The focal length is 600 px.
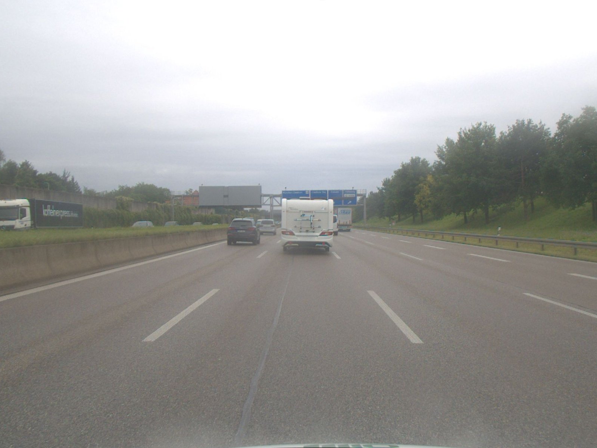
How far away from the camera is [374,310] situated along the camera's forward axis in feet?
34.5

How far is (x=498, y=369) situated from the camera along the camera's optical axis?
637 centimetres

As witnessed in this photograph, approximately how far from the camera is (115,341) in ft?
25.5

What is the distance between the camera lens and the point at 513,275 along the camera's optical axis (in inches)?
717

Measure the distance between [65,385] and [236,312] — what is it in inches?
180

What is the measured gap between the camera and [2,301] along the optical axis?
11.4 metres

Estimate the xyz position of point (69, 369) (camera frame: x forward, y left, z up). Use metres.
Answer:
(6.37, 2.38, -1.44)

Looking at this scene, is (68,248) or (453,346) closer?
(453,346)

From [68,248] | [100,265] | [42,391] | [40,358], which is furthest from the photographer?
[100,265]

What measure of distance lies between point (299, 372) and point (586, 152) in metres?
49.2

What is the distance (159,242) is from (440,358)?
70.7ft

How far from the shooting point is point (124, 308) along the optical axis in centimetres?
1066

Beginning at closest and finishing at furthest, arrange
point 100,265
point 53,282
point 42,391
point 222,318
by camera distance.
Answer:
point 42,391
point 222,318
point 53,282
point 100,265

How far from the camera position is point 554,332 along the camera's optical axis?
859cm

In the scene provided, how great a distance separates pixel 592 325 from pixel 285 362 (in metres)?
5.32

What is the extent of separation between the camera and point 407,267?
21102 mm

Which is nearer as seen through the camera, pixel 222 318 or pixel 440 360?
pixel 440 360

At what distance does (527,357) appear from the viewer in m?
7.01

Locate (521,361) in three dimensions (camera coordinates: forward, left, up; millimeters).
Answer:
(6691, -2506, -1477)

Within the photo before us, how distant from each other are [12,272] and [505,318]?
10448 mm

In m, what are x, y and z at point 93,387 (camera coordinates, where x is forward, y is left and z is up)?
(5.67, 1.90, -1.45)

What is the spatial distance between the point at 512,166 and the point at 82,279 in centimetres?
6560

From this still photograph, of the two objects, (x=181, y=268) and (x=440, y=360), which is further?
(x=181, y=268)
